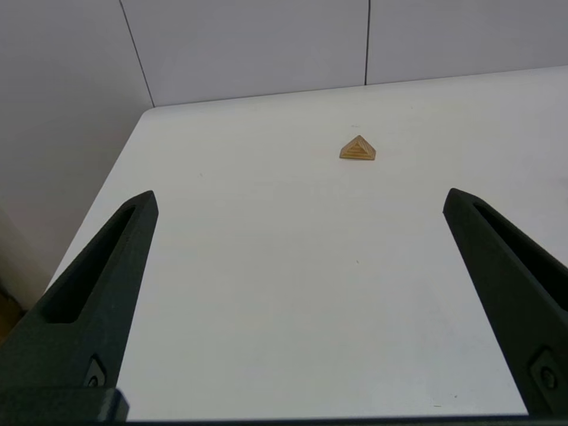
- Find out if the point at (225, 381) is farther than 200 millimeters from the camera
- yes
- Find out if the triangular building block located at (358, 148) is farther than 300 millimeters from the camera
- yes
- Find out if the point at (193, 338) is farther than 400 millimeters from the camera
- no
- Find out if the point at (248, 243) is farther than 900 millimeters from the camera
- no
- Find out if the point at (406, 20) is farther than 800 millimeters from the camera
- no
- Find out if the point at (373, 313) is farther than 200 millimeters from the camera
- yes
